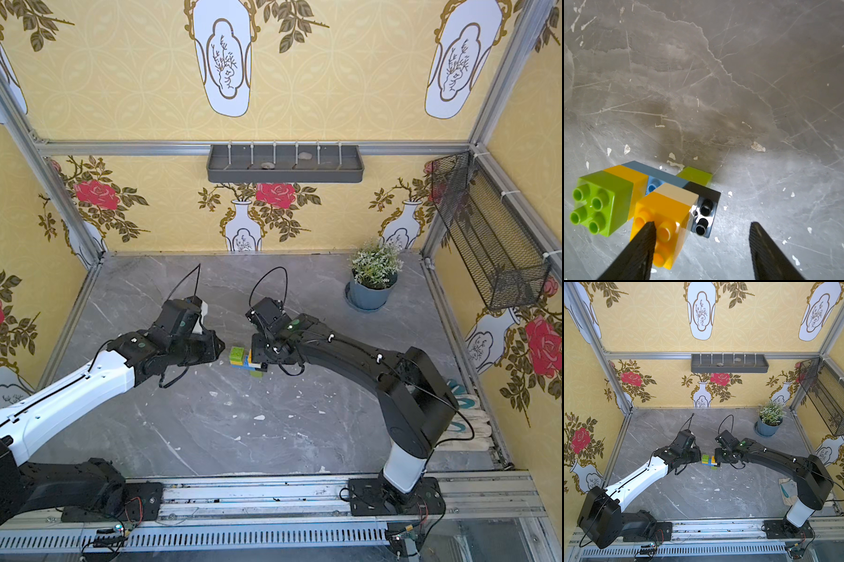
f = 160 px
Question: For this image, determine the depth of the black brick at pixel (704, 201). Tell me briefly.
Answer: I'd say 12.7cm.

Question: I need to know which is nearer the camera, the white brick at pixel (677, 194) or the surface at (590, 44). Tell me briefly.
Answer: The white brick at pixel (677, 194) is nearer.

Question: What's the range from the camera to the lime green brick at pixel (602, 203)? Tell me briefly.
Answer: Around 10.2cm.

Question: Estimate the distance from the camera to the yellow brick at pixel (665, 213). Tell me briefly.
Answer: Estimated at 9.3cm.

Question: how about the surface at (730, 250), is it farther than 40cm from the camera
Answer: no

